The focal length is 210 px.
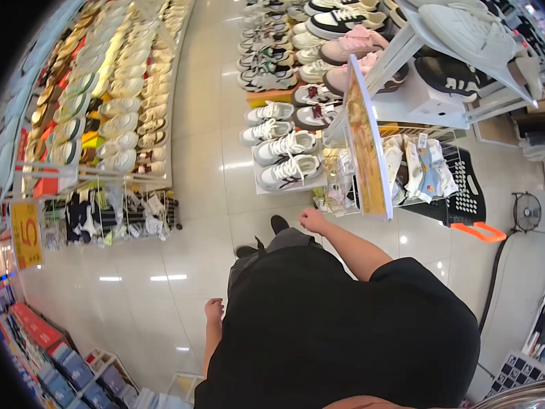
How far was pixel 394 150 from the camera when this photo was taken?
0.632m

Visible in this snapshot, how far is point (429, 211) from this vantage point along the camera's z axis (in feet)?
2.597

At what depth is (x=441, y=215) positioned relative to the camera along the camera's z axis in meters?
0.764

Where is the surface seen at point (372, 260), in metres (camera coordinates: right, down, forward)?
(0.211, 0.118, 0.393)

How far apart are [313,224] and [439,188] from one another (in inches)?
21.96

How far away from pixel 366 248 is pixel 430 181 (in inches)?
18.09

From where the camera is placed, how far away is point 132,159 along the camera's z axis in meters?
0.859

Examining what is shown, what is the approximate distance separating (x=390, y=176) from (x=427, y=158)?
0.663 ft

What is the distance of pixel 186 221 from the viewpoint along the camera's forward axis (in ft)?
5.341

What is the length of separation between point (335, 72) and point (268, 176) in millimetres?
457

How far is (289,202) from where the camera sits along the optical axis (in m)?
1.395

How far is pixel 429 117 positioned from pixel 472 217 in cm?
91.7

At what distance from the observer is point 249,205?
4.699 feet

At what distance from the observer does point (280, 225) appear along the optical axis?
1.441m

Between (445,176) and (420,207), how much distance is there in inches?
8.89

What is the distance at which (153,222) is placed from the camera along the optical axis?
1.129 meters

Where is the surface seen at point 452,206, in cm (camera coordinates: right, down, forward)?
(121.4, -1.0, 103.1)

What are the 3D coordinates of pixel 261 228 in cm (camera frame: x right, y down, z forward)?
(-8.0, 16.7, 146.3)
